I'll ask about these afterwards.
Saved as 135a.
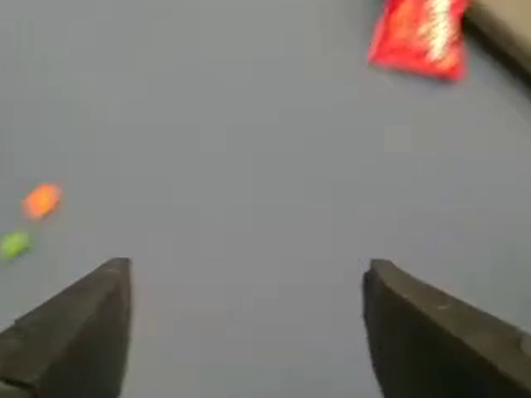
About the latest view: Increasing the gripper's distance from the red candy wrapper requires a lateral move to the left.
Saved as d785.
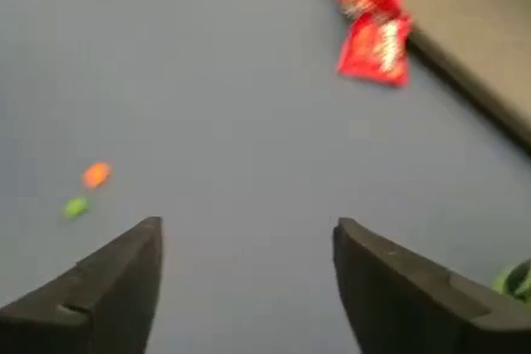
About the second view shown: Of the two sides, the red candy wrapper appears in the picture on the right.
